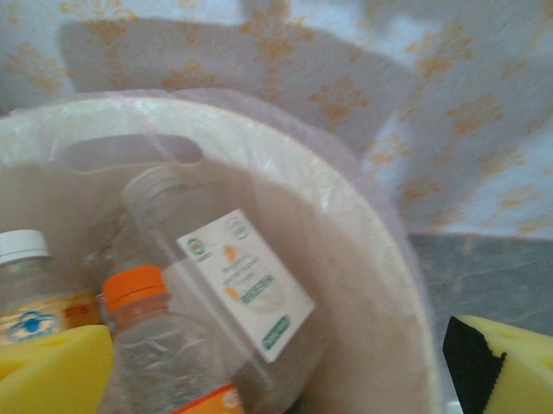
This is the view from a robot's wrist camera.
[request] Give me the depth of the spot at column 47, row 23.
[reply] 0.278 m
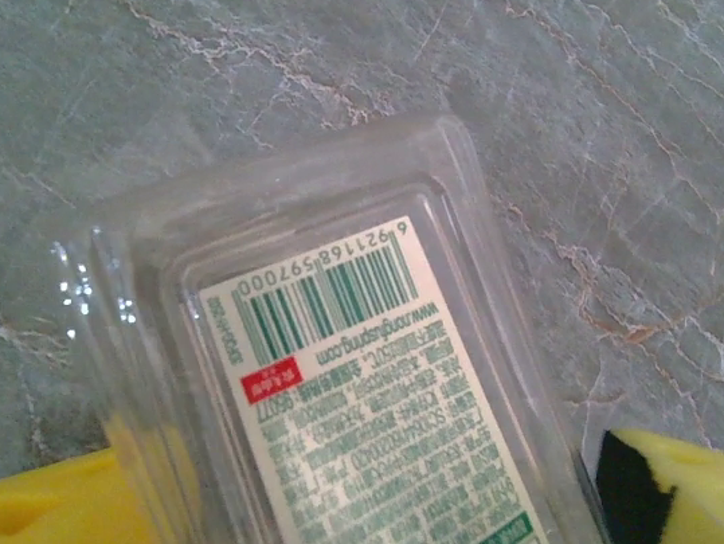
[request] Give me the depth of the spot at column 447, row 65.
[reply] 0.129 m
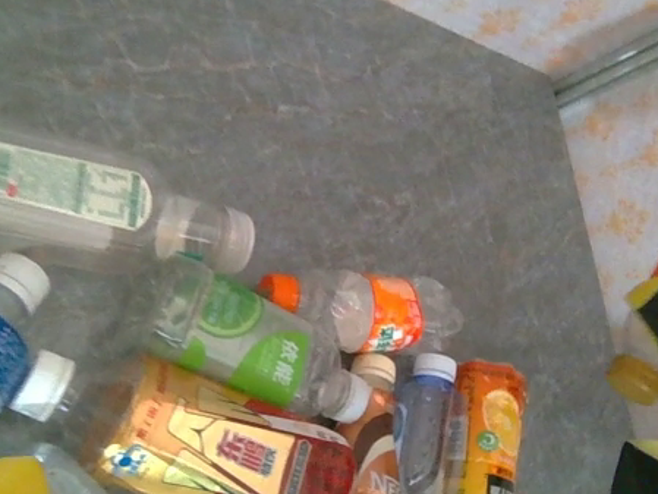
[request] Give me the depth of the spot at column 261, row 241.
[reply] 0.411 m
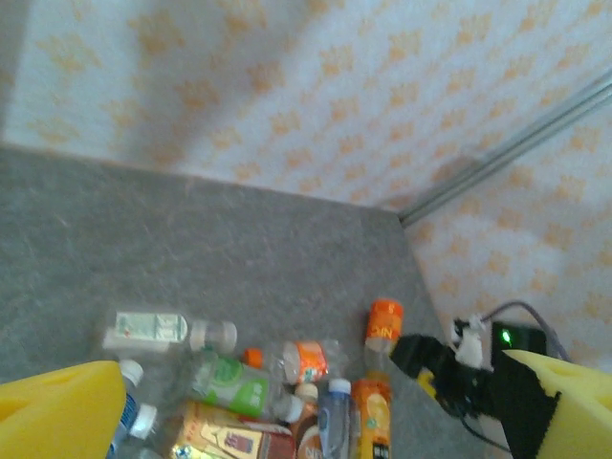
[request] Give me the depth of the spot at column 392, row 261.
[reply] 0.849 m
